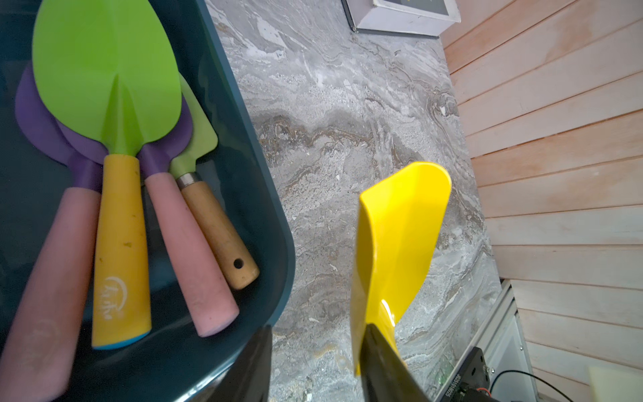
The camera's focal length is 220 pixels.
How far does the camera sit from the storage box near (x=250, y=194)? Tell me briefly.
About 6.5 inches from the camera.
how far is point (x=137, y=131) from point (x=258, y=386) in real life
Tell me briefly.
I get 6.3 inches.
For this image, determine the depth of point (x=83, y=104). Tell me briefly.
It's roughly 5.3 inches from the lens.
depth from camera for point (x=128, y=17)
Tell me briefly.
Roughly 5.4 inches from the viewpoint.
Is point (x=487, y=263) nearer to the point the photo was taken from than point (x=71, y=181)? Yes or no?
No
